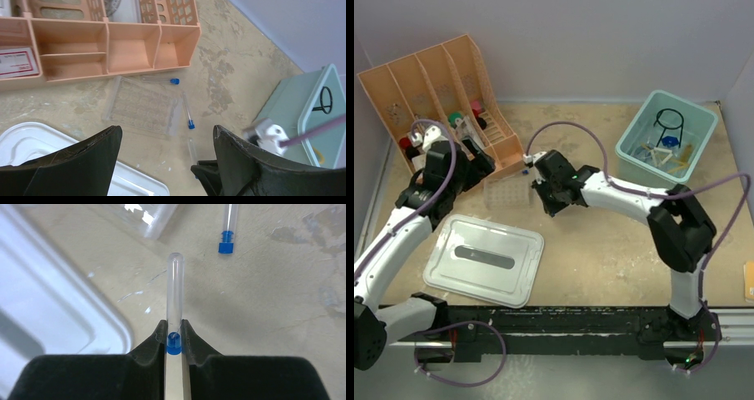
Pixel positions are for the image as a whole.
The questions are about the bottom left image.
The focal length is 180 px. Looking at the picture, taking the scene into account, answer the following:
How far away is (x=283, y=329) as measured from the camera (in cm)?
18.9

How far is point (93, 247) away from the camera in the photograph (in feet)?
0.579

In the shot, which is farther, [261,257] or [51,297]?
[51,297]

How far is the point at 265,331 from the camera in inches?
7.56

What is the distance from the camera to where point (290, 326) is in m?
0.188

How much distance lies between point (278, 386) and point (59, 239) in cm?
21.5

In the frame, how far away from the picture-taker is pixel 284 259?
0.166 metres

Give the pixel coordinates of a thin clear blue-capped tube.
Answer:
(175, 294)

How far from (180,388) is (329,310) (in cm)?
18.9

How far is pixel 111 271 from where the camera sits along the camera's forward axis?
184 mm

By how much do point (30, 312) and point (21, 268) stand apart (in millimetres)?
48

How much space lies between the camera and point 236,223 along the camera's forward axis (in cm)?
15.9

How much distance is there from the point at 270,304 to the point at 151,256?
0.131 meters

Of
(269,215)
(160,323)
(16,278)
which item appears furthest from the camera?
(16,278)

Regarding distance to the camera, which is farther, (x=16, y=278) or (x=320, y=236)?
(x=16, y=278)

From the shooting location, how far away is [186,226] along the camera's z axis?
16.3 centimetres

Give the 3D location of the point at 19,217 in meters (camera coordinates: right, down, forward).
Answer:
(-0.148, -0.082, 0.166)

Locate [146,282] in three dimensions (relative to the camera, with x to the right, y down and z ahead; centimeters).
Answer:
(-3.0, -2.3, 18.4)
